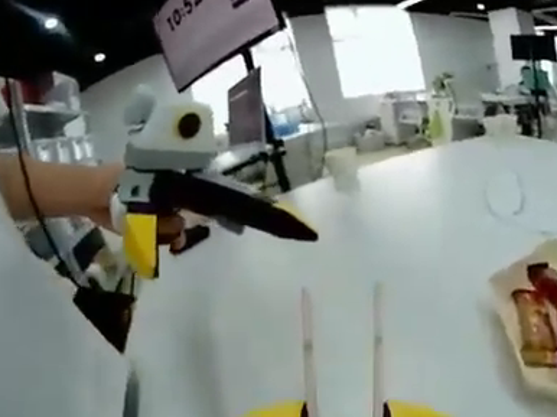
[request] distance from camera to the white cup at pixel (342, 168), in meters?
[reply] About 0.654 m
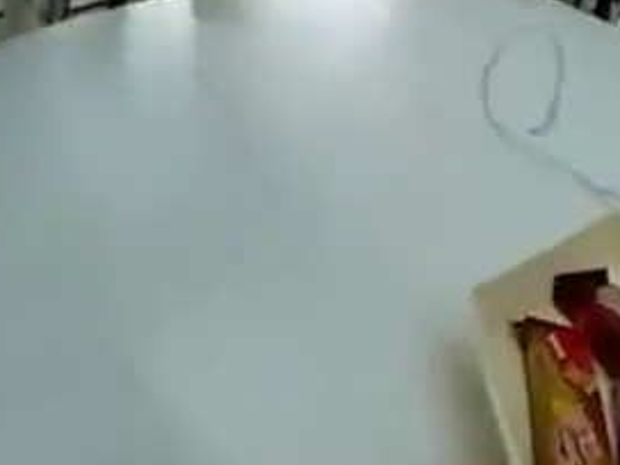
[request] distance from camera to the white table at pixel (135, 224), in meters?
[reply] About 0.235 m
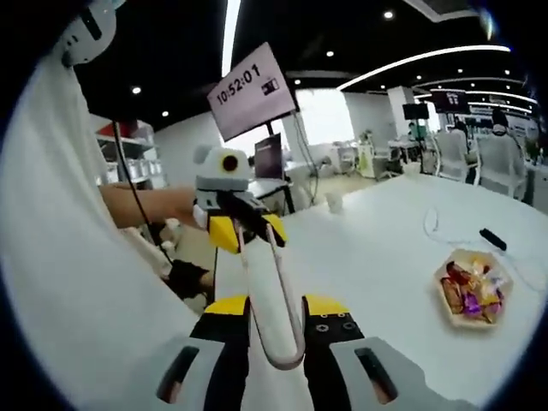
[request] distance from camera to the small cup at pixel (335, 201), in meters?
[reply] About 0.655 m
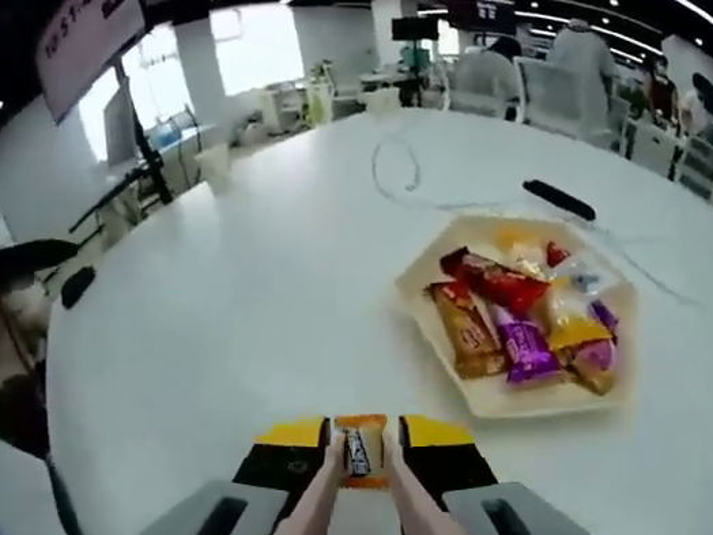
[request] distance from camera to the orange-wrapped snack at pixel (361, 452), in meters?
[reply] About 0.095 m
